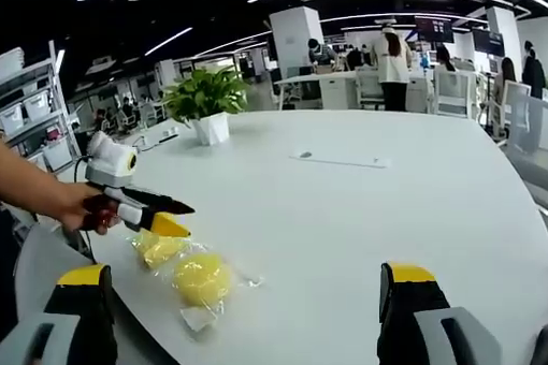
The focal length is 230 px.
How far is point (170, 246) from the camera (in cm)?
37.7
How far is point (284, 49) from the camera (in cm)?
517.2
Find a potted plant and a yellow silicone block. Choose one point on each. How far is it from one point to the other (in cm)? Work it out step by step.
Potted plant: at (203, 98), depth ≈ 80.6 cm
Yellow silicone block: at (200, 275), depth ≈ 28.3 cm
Gap across the image ≈ 42.0 cm
Depth gap = 80.6 - 28.3 = 52.3 cm
Straight-line distance = √(gap across the image² + depth gap²) = √(42.0² + 52.3²) = 67.1 cm
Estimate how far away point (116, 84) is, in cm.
501.5
